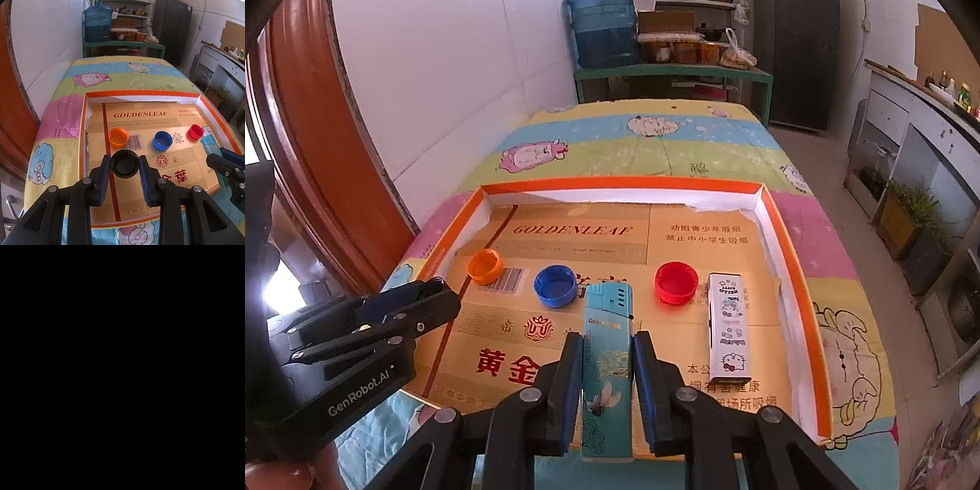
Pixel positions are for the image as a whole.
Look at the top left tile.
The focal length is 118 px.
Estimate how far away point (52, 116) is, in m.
0.219
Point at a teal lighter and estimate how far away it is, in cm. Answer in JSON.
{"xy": [210, 145], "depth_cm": 12.8}
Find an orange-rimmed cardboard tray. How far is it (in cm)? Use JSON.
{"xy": [141, 92], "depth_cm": 24.6}
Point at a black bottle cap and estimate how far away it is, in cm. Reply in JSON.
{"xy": [124, 166], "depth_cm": 12.1}
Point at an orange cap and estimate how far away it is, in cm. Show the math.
Location: (118, 137)
Edge pixels: (109, 138), (129, 137)
Size in pixels = √((129 - 109)² + (138 - 137)²) = 20 px
Physical size ≈ 3.2 cm
Depth = focal length × physical size / size in pixels = 118 × 3.2 / 20 = 18.9 cm
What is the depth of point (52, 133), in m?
0.189
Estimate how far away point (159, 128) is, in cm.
21.1
